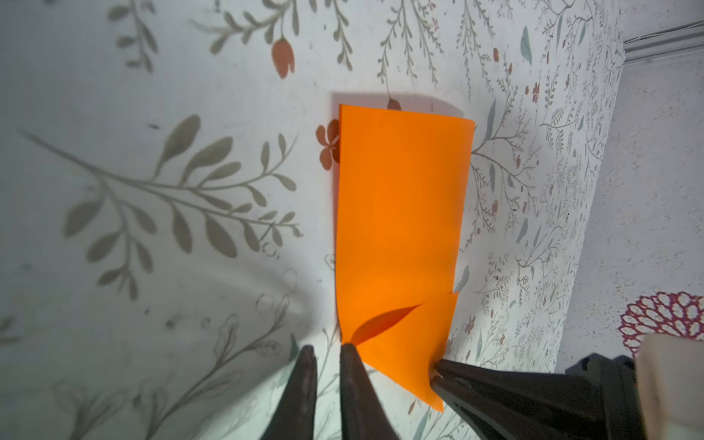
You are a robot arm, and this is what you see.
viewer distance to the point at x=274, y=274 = 3.4 inches
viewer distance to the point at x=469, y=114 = 6.1 inches
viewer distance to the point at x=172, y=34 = 2.4 inches
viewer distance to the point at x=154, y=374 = 2.7 inches
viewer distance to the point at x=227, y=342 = 3.2 inches
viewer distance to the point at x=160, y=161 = 2.5 inches
